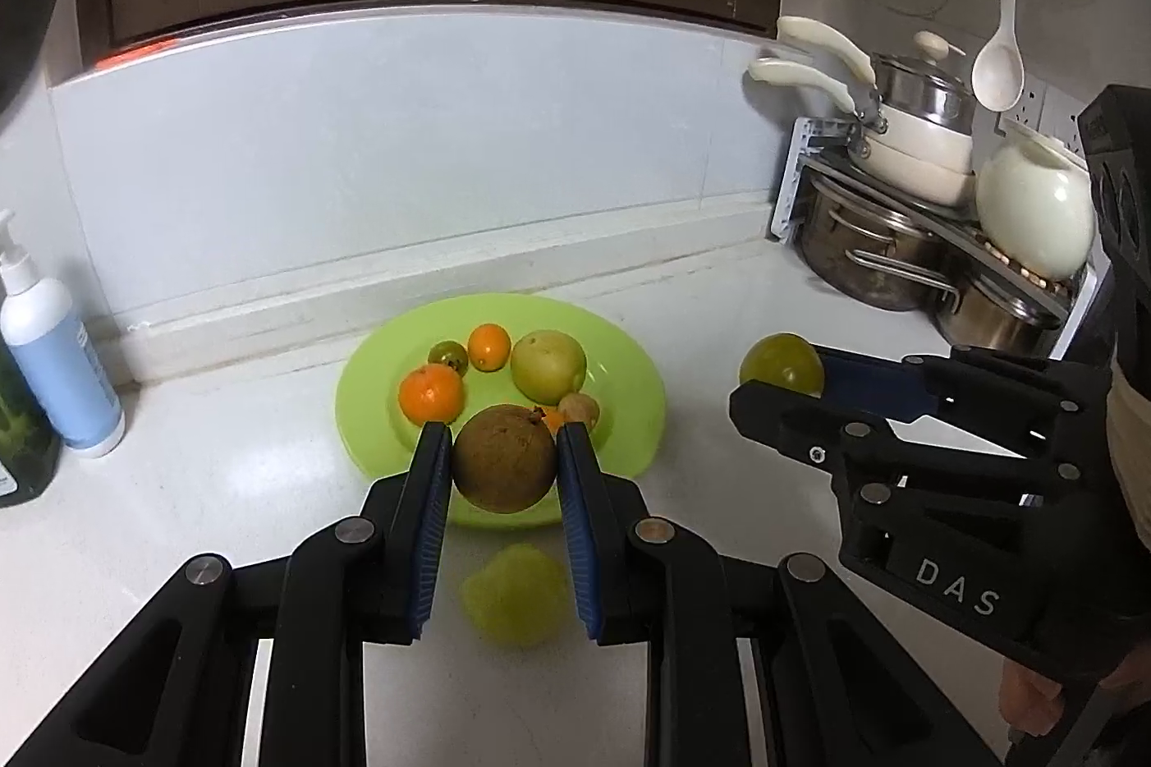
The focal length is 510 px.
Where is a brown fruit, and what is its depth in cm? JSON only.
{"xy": [506, 459], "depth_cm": 11.0}
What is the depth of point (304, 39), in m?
0.291
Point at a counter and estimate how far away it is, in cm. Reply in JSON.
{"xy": [222, 490], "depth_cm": 27.2}
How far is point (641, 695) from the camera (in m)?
0.182
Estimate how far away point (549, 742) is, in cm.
16.4
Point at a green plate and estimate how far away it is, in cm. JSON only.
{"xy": [625, 408], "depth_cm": 32.9}
